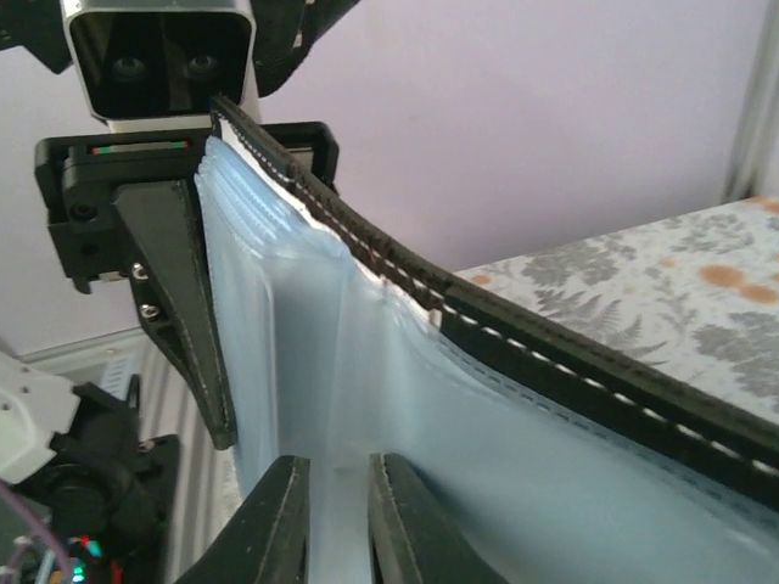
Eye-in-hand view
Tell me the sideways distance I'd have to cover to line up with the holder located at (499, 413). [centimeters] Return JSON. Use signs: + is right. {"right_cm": 2.0}
